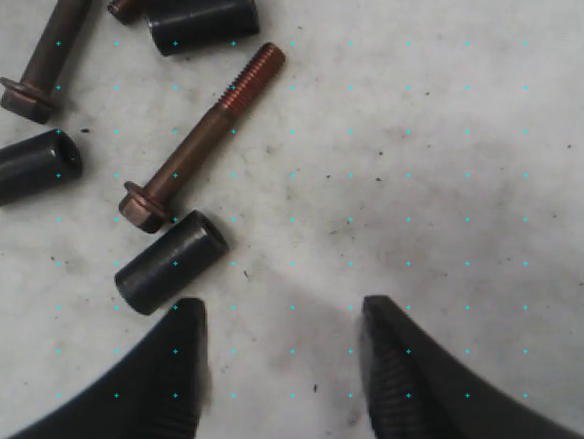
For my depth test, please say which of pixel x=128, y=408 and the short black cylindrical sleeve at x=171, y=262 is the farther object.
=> The short black cylindrical sleeve at x=171, y=262
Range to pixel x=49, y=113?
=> 0.169 meters
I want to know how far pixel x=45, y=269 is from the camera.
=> 0.177 meters
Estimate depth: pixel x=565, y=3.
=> 0.168 meters
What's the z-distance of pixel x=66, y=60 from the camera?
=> 0.170 meters
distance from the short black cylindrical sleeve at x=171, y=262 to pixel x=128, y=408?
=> 0.090 meters
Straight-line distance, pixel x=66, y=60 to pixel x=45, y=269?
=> 0.073 meters
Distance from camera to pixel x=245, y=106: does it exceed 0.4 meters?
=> No
